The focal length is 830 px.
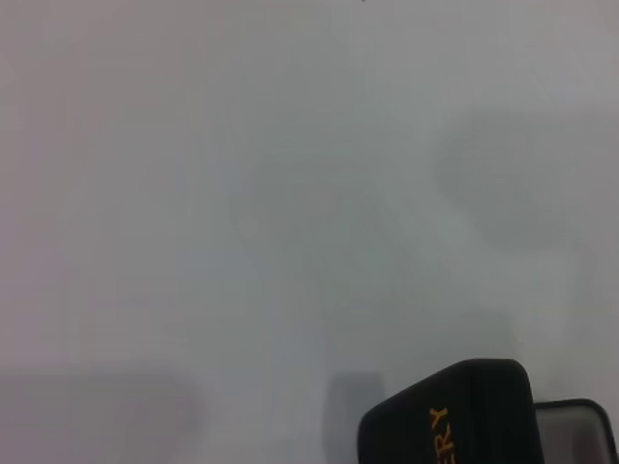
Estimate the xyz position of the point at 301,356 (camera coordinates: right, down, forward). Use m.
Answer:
(-0.003, 0.043, 0.281)

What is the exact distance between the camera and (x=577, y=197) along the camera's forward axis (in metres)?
0.312

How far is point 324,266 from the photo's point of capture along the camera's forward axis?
0.969ft

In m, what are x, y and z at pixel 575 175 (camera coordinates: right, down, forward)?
(0.102, -0.022, 0.316)

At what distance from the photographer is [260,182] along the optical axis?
0.309m

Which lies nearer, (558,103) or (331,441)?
(331,441)

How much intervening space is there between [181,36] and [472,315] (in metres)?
0.158

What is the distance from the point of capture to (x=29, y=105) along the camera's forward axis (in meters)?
0.318

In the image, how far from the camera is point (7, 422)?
26.8cm

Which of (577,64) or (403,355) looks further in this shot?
(577,64)

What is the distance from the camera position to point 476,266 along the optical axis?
0.978ft

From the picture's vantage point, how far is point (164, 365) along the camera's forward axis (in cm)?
27.8

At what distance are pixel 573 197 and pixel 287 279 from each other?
0.113 meters

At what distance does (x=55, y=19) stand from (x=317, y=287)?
0.495 feet

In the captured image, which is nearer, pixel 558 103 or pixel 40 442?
pixel 40 442

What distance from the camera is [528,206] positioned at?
1.016ft

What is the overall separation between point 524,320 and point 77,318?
0.154 metres

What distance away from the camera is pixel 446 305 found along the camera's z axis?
29.1 cm

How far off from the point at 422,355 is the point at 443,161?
3.07 inches

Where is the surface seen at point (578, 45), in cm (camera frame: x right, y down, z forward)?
(11.0, -7.6, 34.2)

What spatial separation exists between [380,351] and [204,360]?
6.0 cm
